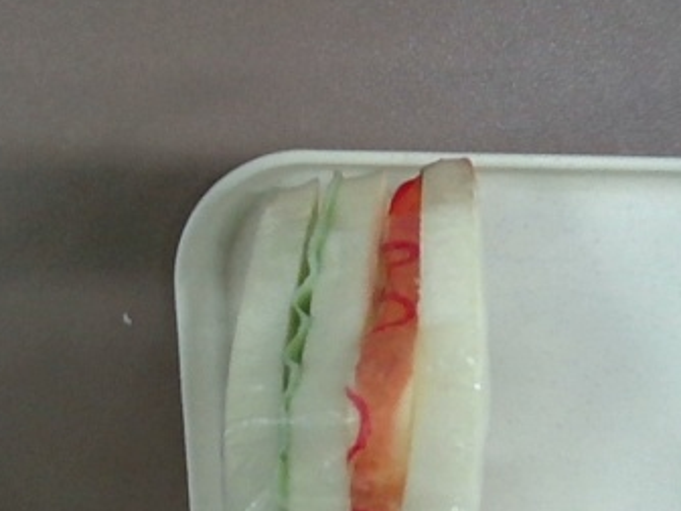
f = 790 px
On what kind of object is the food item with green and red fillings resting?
On a white tray

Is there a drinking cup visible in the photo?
No, there is not.

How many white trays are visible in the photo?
There is one white tray visible.

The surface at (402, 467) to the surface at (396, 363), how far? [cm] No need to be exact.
2 cm

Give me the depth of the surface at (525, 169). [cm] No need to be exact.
20 cm

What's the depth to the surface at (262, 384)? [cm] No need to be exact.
14 cm

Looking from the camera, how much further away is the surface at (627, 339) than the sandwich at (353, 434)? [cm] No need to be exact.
8 cm

